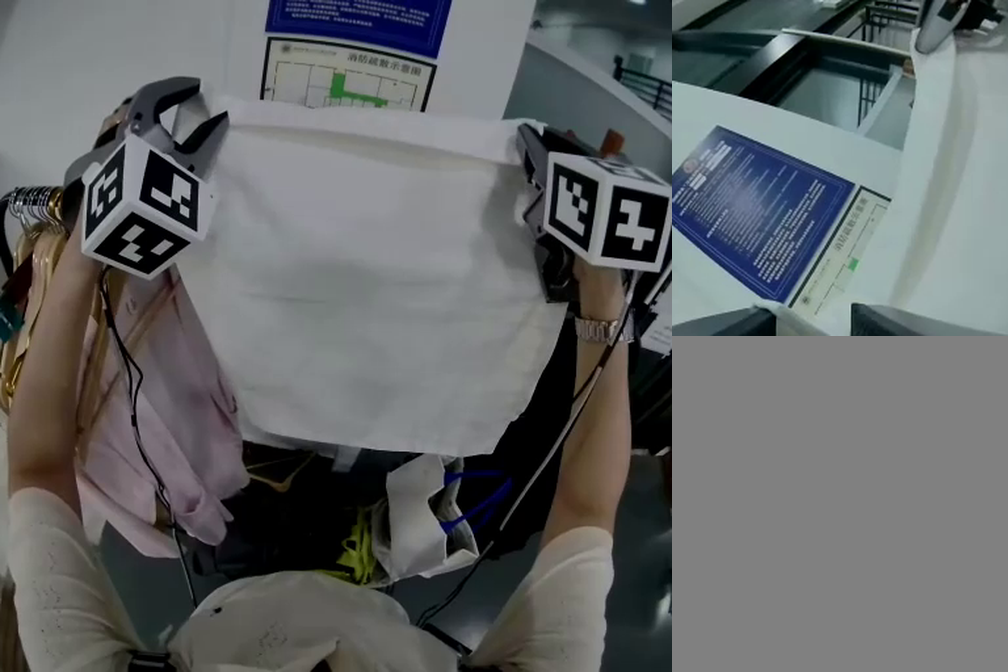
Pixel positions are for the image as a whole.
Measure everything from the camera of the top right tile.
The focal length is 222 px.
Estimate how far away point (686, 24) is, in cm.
209.4
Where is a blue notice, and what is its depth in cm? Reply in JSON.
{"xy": [754, 210], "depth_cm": 47.9}
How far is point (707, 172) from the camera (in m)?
0.54
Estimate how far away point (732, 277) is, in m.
0.42
